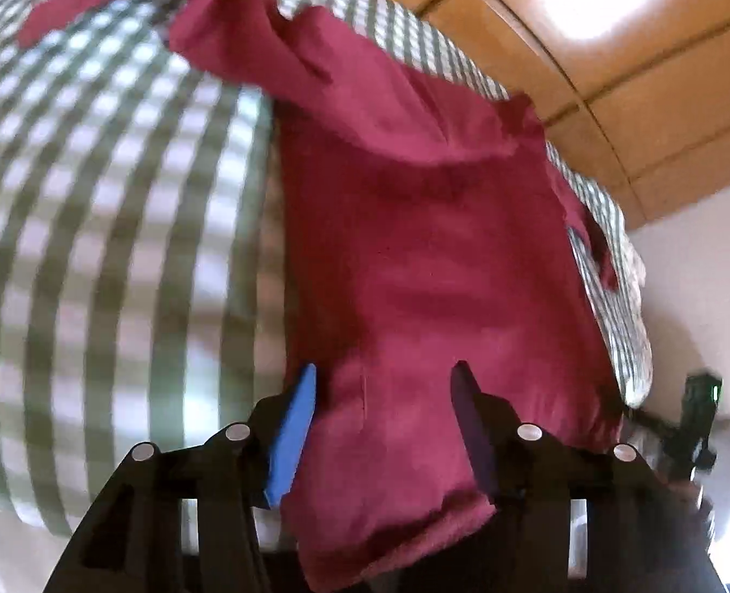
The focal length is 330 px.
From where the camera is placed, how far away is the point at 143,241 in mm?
94

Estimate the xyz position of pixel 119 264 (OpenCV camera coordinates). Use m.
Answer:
(-0.080, -0.010, 0.087)

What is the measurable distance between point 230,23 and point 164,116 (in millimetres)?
87

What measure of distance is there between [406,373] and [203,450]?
95 mm

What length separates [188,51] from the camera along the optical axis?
123 mm

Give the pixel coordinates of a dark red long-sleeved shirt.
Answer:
(413,250)

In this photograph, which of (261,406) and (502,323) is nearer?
(261,406)

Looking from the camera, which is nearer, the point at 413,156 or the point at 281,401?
the point at 281,401

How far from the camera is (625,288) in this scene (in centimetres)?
62.2

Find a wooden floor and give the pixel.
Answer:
(656, 87)

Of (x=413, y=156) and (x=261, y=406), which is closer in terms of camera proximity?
(x=261, y=406)

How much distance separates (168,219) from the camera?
0.336 ft

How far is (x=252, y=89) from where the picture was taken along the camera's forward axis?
0.480 ft

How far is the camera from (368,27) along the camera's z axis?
25.0 centimetres

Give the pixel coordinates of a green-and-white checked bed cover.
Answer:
[88, 250]

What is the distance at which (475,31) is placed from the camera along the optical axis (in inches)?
16.99

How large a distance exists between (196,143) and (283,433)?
11.6 cm

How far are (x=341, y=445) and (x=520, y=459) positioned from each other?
70 millimetres

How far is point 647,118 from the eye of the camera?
52.2cm

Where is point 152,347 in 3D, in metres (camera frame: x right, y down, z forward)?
(-0.066, 0.016, 0.088)
